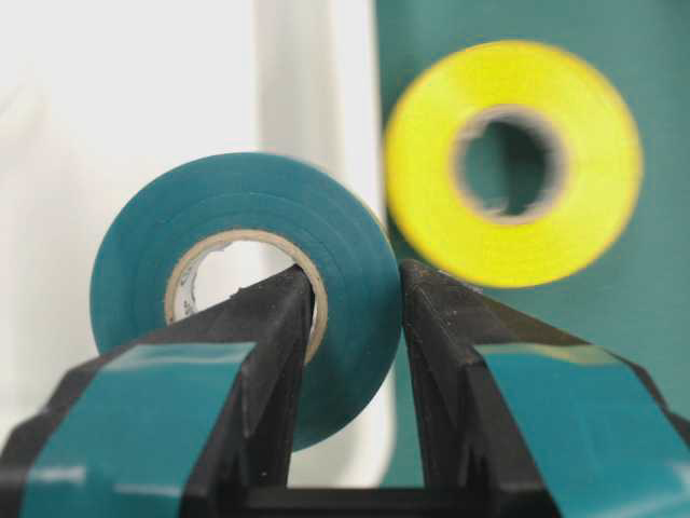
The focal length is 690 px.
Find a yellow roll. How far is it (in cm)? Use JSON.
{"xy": [535, 85], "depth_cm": 20.3}
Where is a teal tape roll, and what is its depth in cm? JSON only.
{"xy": [264, 194], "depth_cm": 13.1}
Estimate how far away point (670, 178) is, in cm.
21.8
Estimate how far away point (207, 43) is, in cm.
22.7
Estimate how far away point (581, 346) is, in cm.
10.2
